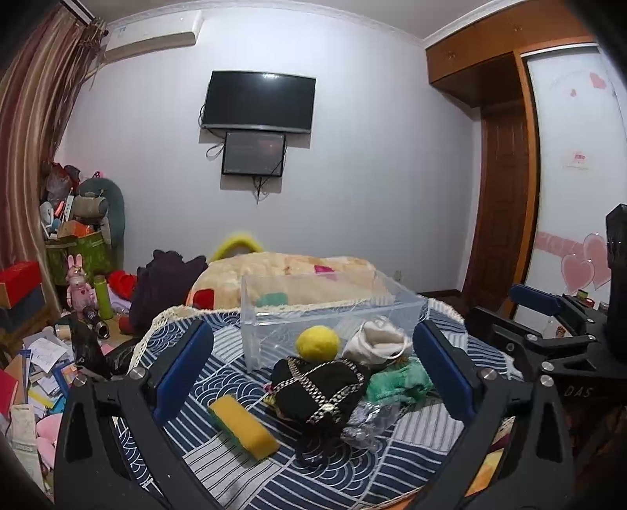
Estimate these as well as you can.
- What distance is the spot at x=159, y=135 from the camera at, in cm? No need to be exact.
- about 125 centimetres
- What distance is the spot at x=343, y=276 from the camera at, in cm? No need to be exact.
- about 45 centimetres
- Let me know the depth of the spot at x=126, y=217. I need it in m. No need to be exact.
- about 1.32 metres
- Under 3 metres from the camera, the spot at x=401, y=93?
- yes
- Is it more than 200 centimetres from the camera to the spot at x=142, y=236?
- no
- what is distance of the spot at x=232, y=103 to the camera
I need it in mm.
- about 1276 millimetres
